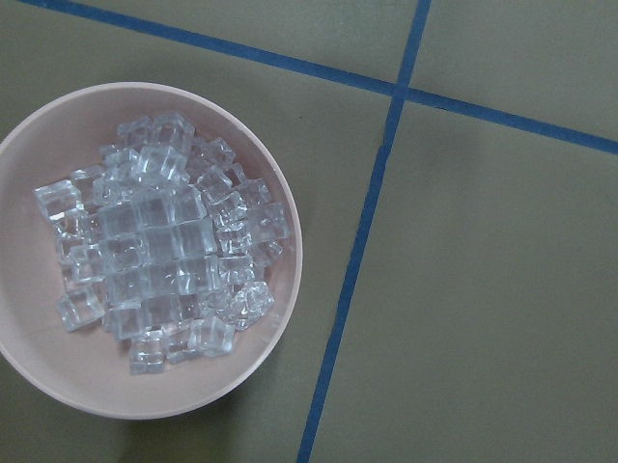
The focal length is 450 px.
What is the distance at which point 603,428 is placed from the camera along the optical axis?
1.200 feet

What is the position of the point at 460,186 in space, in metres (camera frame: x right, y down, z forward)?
(0.120, -0.035, 0.357)

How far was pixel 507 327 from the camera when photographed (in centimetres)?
36.2

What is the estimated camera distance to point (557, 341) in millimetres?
362

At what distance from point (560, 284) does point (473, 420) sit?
131mm

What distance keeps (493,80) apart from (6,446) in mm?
497

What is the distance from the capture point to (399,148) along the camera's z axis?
356 millimetres

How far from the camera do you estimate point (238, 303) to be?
31.2 centimetres

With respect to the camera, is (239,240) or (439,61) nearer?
(239,240)

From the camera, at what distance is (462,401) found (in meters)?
0.365

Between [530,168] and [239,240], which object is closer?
[239,240]

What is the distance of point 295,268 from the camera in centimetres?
27.1

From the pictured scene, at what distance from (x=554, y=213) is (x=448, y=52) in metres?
0.154

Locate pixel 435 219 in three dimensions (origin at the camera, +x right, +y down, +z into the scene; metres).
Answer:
(0.100, -0.009, 0.358)

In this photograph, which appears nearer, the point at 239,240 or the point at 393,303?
the point at 239,240

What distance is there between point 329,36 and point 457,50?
10.1cm

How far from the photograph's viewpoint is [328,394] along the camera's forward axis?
0.366 meters

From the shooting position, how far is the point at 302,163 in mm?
357

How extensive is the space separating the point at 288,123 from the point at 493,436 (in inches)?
12.03

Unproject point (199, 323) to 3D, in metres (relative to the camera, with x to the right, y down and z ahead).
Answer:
(-0.077, 0.065, 0.311)

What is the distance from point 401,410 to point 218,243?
20.4cm
